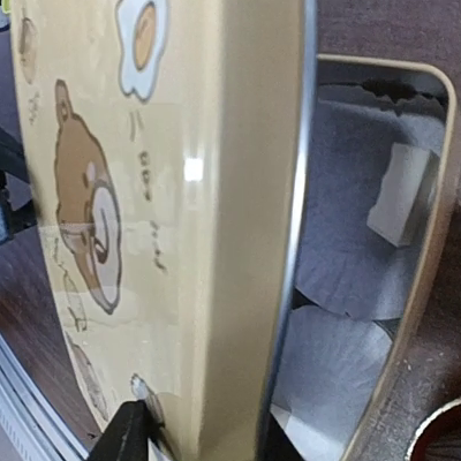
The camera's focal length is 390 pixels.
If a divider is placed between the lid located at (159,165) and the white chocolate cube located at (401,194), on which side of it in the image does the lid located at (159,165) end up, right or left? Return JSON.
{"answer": "left"}
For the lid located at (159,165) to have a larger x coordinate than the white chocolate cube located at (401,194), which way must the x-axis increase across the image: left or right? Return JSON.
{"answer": "left"}
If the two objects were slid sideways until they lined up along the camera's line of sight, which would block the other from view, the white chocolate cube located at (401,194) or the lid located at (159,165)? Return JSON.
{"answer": "the lid"}
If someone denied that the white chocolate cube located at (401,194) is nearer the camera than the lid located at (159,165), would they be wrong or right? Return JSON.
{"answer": "right"}
